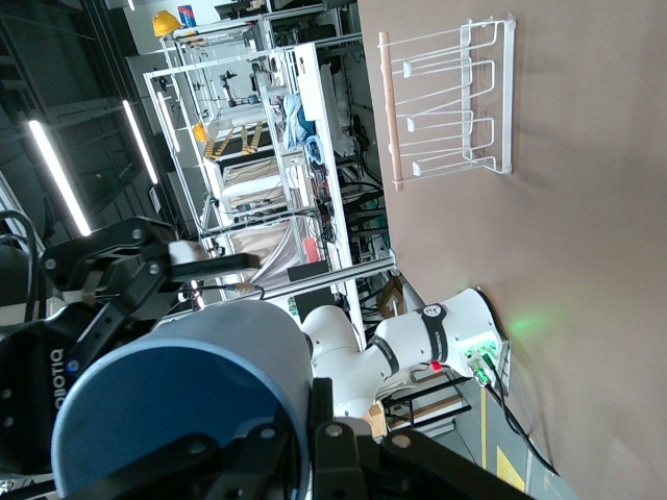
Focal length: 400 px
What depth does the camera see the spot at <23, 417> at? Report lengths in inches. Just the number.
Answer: 8.9
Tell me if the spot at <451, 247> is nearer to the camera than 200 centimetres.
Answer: Yep
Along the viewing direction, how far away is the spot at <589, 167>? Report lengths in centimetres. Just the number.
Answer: 51.2
